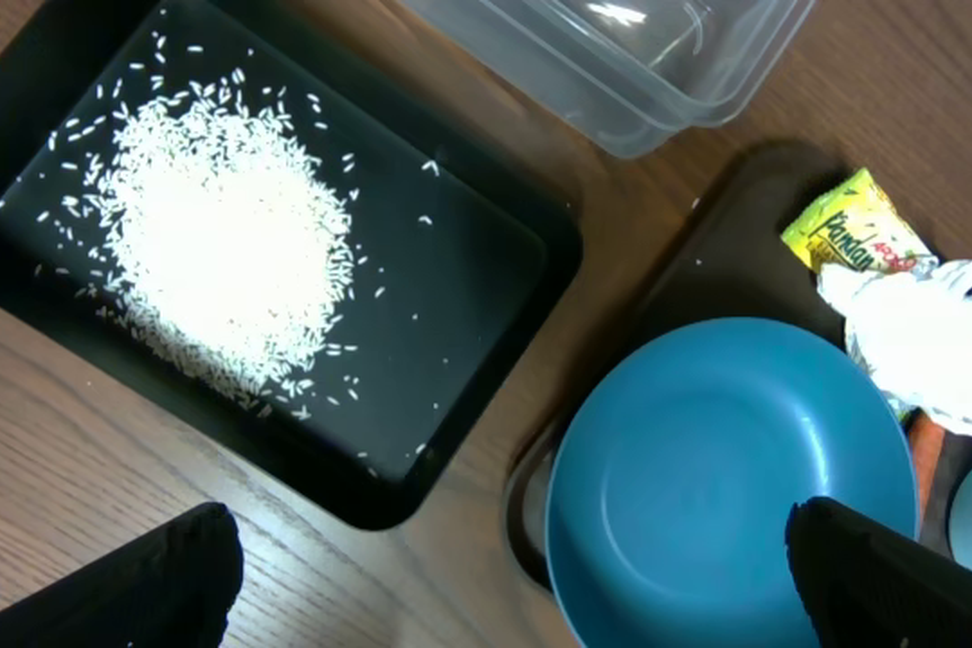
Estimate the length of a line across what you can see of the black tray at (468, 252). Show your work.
Real size ~ 20.6 cm
Edge pixels: (138, 389), (349, 51)
Size in the image = sqrt((349 - 138)**2 + (389 - 51)**2) = 398 px
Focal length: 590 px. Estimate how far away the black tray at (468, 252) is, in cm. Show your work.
Distance from the camera = focal length * real size / size in the image = 590 * 20.6 / 398 = 30.5 cm
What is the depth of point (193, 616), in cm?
8.5
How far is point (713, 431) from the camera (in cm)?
33.8
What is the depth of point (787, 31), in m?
0.257
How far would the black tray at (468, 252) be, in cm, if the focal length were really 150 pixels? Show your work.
Distance from the camera = focal length * real size / size in the image = 150 * 20.6 / 398 = 7.8 cm
